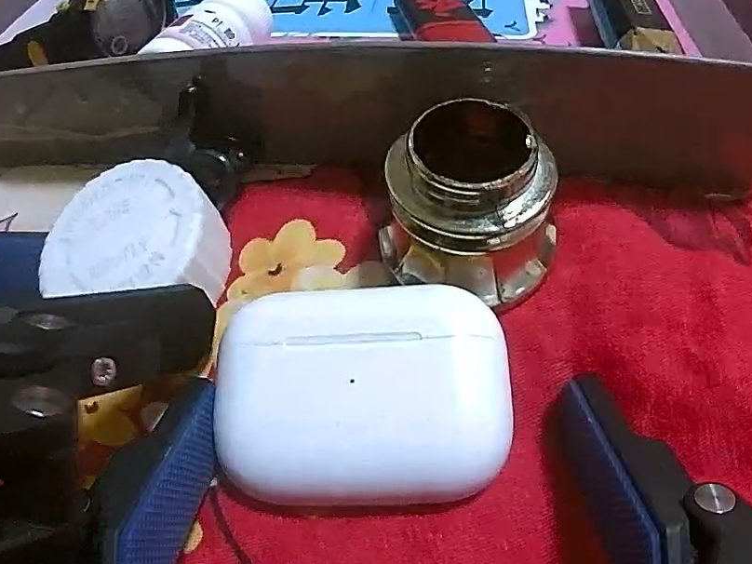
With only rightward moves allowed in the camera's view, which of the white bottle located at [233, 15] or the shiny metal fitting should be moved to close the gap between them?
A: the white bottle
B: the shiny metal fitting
A: the white bottle
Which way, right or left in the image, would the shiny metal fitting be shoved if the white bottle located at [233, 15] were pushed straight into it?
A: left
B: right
B: right
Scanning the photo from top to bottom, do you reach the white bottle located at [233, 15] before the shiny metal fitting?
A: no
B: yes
B: yes
